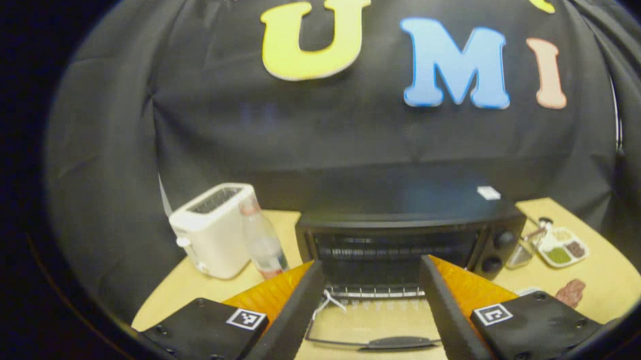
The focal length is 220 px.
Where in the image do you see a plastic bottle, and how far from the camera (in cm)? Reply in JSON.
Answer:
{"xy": [263, 243], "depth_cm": 32.3}

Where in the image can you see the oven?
(406, 237)

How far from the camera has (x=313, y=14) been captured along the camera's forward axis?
0.453 metres

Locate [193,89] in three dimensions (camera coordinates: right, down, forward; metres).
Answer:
(-0.454, -0.327, 0.592)

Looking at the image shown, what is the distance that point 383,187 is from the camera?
0.380 metres

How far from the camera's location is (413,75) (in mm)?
458

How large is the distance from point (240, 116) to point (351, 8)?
478 millimetres

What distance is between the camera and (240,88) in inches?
22.28

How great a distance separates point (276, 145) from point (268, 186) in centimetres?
15.0

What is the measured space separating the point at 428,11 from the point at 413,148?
18.55 inches

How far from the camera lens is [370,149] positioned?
56.7cm

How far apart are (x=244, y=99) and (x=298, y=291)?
615 mm

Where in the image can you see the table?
(603,257)

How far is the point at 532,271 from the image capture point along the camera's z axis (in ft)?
0.805

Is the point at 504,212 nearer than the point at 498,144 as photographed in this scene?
Yes

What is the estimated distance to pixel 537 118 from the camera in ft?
1.298

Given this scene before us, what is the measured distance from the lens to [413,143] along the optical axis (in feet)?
1.746

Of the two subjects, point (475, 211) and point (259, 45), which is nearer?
point (475, 211)

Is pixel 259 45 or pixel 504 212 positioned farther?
pixel 259 45

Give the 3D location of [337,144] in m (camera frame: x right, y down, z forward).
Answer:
(0.044, -0.108, 0.579)
